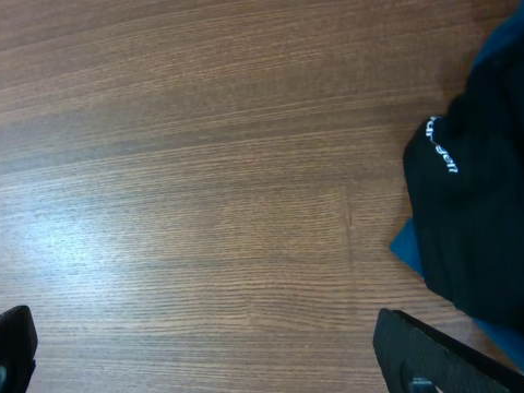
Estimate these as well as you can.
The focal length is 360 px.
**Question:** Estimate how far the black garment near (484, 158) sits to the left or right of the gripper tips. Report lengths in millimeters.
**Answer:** Right 166 mm

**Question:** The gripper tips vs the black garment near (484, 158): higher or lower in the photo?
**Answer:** Lower

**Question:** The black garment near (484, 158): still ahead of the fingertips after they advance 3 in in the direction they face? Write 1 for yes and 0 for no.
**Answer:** 1

